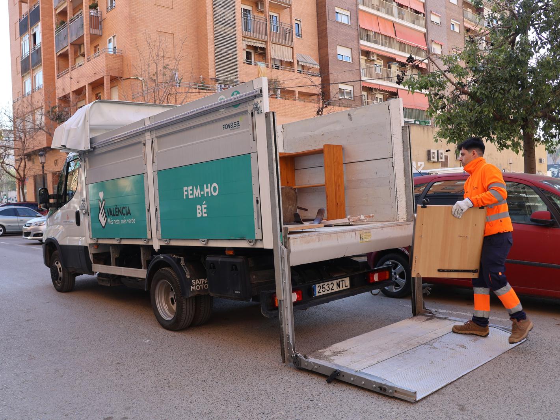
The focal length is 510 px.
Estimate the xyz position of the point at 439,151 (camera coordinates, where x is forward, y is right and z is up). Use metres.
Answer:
(32.24, 10.15, 3.70)

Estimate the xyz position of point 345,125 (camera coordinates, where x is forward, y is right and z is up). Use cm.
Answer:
(610, 78, 102)

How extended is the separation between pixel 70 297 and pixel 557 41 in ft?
36.2

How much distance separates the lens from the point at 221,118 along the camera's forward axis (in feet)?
16.4

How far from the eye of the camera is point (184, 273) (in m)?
5.60

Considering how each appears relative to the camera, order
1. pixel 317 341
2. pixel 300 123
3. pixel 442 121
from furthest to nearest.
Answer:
pixel 442 121 > pixel 300 123 > pixel 317 341

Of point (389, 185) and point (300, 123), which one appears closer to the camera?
point (389, 185)

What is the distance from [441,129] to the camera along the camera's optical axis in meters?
12.7

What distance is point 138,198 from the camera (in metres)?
6.40

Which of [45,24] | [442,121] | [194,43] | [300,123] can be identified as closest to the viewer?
[300,123]

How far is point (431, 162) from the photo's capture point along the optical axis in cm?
3205

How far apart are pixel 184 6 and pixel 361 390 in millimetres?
26588

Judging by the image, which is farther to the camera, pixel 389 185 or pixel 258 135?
pixel 389 185

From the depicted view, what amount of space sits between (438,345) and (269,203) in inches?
82.2

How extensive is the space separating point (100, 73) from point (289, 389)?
25.5 meters

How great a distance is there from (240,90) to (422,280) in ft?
12.9

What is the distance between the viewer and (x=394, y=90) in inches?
1417

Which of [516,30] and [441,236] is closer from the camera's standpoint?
[441,236]

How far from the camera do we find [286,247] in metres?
4.41

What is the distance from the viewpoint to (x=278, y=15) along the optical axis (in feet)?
103

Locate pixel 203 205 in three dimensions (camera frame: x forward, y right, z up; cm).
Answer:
(532, -80, 4)

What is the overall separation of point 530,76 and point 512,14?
1622 mm

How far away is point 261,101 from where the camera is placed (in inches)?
179
